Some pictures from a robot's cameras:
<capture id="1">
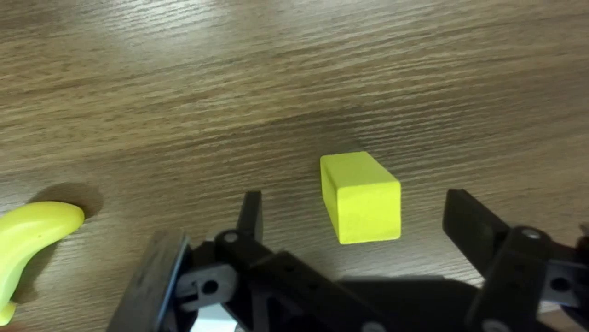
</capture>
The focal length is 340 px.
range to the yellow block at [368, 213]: 14.9 centimeters
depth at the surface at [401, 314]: 8.3 centimeters
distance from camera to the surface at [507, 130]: 20.8 centimeters
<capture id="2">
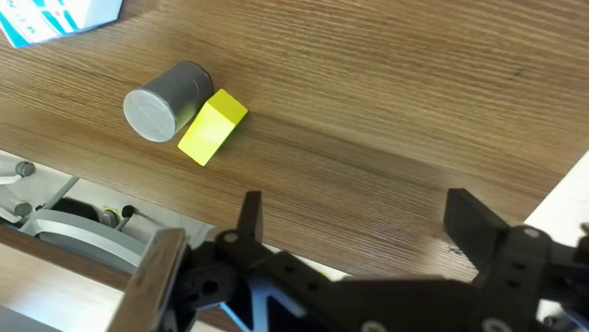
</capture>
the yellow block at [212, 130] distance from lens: 27.3 centimeters
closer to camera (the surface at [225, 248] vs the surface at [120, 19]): the surface at [225, 248]
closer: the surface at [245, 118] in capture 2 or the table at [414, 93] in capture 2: the table at [414, 93] in capture 2
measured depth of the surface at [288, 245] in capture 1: 22.5 centimeters
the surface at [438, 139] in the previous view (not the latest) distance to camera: 20.9 centimeters
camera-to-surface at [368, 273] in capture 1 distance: 23.3 centimeters
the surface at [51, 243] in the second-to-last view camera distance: 21.9 centimeters
